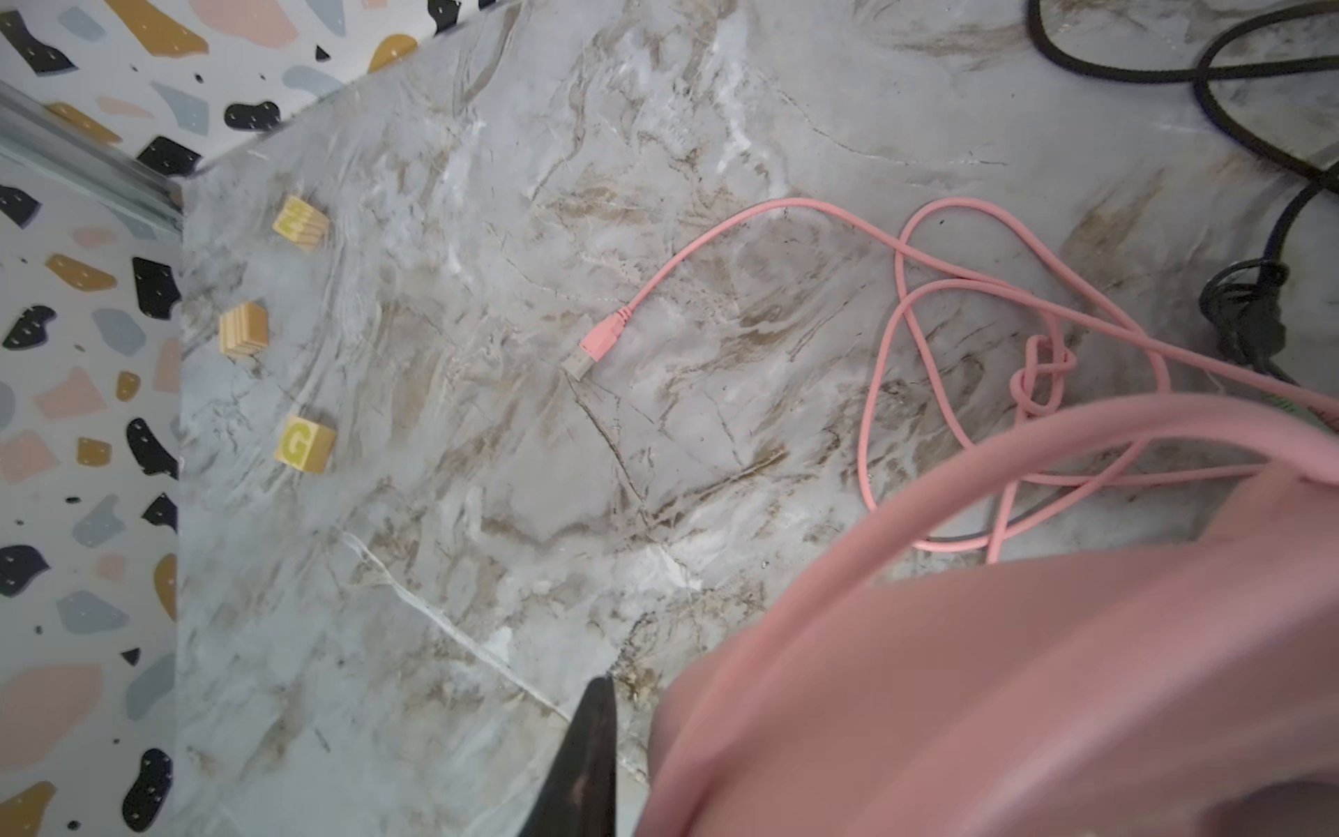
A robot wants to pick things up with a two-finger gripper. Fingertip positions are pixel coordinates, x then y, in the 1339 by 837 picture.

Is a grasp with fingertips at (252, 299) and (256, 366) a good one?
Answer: Yes

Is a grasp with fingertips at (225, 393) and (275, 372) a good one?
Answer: No

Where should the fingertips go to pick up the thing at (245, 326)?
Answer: [[213, 345], [289, 323]]

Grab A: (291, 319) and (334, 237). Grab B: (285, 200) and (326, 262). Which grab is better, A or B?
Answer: B

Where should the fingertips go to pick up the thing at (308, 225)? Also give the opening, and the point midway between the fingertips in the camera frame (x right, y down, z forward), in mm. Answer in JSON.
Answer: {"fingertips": [[291, 264], [328, 197]], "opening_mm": 56, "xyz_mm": [-272, -152, 364]}

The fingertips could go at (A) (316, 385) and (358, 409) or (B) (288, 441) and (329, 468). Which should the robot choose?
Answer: B

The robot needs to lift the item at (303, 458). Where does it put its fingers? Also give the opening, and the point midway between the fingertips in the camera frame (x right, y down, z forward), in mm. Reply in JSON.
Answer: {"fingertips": [[282, 493], [345, 399]], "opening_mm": 74, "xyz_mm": [-239, 4, 324]}

